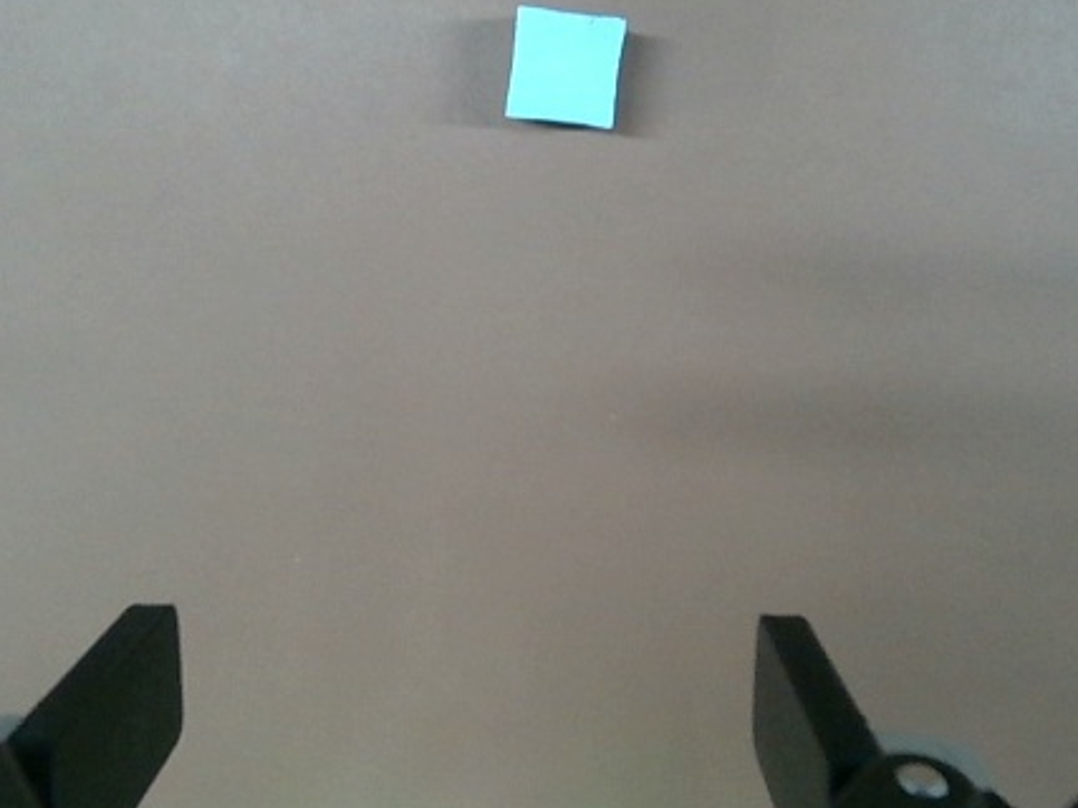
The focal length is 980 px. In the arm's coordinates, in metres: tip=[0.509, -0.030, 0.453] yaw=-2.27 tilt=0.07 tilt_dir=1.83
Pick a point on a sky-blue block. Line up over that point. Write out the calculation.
Sky-blue block: pixel (564, 56)
Where the gripper would land: (544, 294)
Error right in the image ≈ 0.015 m
Error up in the image ≈ 0.138 m
Image right, in the arm's axes = (cos(yaw), sin(yaw)) = (cos(-2.27), sin(-2.27)) = (-0.644, -0.765)
Image up, in the arm's axes = (-sin(yaw), cos(yaw)) = (0.765, -0.644)
Move = error right × image right + error up × image up = 0.015 × (-0.644, -0.765) + 0.138 × (0.765, -0.644) = (0.096, -0.100) m
Target = tip + move = (0.509, -0.030) + (0.096, -0.100) = (0.605, -0.130) m
Distance to move = √(0.096² + (-0.100)²) = 0.139 m
Lined up before moving (within 0.02 m)? 0.139 ≥ 0.02, so no
